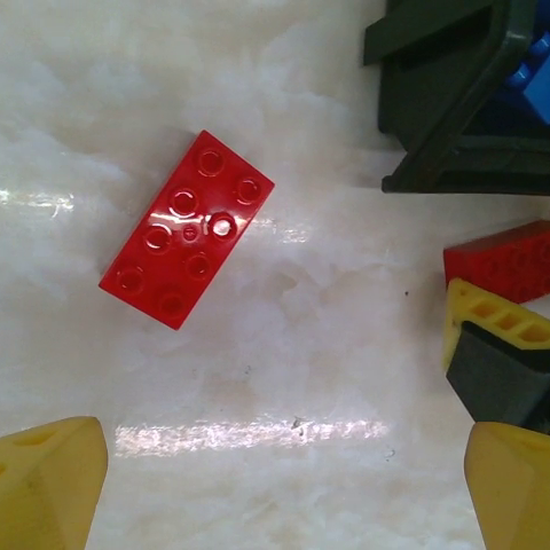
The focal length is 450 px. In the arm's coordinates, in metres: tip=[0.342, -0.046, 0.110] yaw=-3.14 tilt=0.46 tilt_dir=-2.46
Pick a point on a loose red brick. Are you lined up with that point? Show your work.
Loose red brick: at (187, 229)
Spot straight below the gripper: (199, 325)
Error right in the image ≈ -0.007 m
Error up in the image ≈ 0.040 m
Image right, in the arm's axes = (cos(yaw), sin(yaw)) = (cos(-3.14), sin(-3.14)) = (-1.000, -0.002)
Image up, in the arm's axes = (-sin(yaw), cos(yaw)) = (0.002, -1.000)
Move = error right * image right + error up * image up = -0.007 * (-1.000, -0.002) + 0.040 * (0.002, -1.000) = (0.007, -0.040) m
New position = tip + move = (0.342, -0.046) + (0.007, -0.040) = (0.349, -0.086) m
Length of the move = sqrt(0.007^2 + (-0.040)^2) = 0.041 m
Lined up (within 0.02 m)? 0.041 >= 0.02, so no
